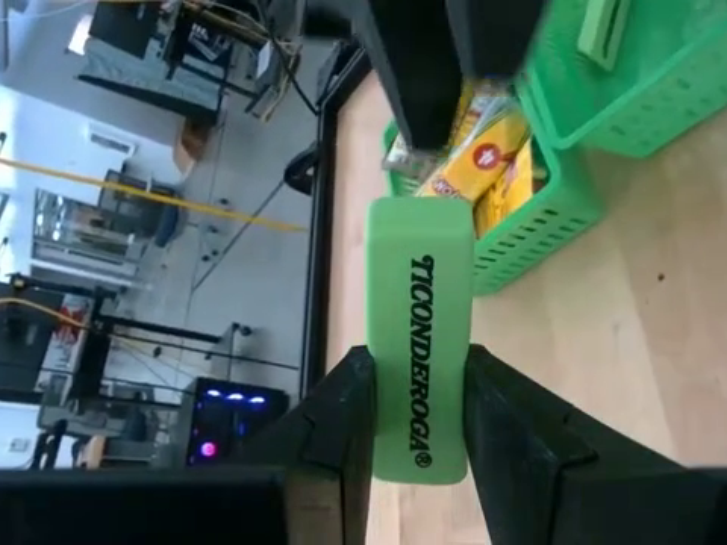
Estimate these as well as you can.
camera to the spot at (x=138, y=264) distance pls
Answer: 510.3 centimeters
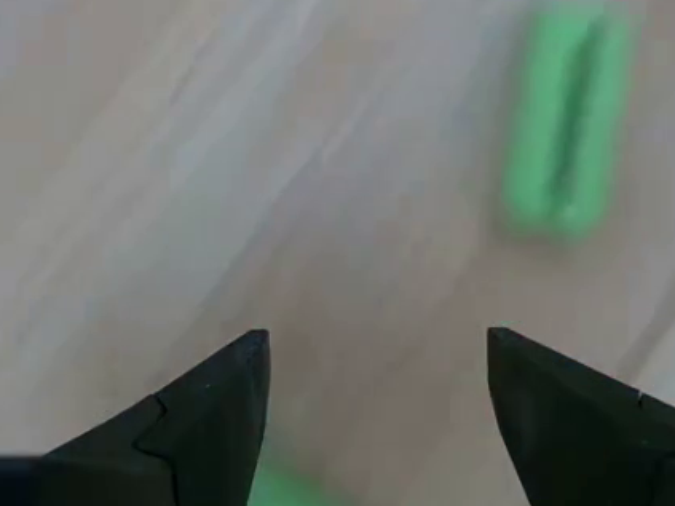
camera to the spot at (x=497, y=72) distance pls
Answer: 13.7 centimeters
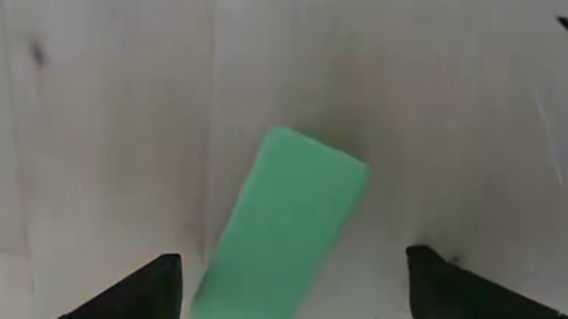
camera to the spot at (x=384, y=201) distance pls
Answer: 8.6 centimeters
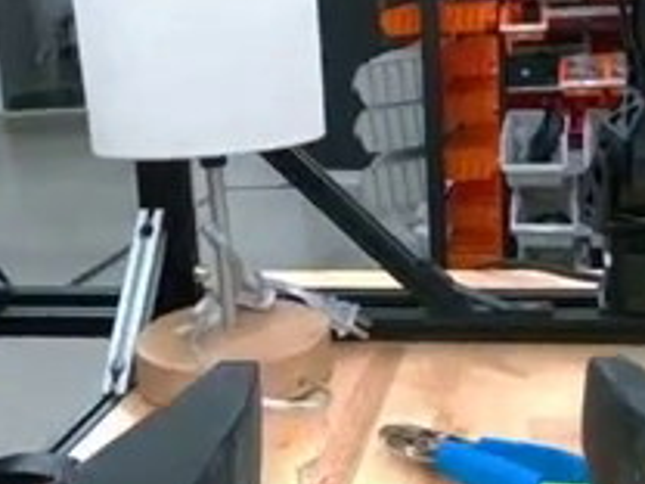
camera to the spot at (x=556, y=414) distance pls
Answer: 62.2 centimeters
